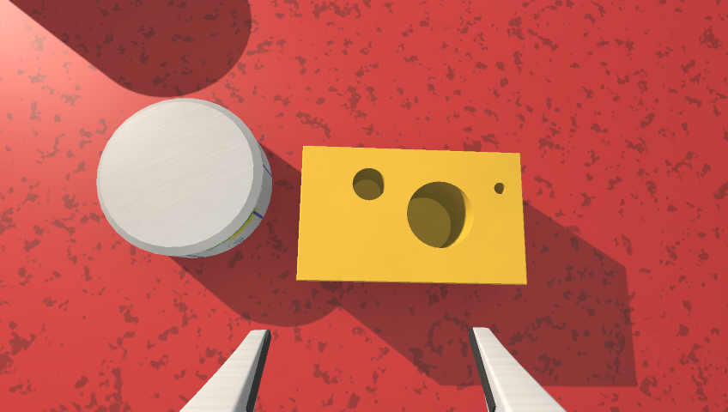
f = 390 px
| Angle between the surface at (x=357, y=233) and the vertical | 90 degrees |
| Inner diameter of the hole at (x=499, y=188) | 0.006 meters |
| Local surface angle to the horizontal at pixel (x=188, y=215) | 0 degrees |
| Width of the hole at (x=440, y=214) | 0.033 meters |
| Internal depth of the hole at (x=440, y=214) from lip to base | 0.041 meters |
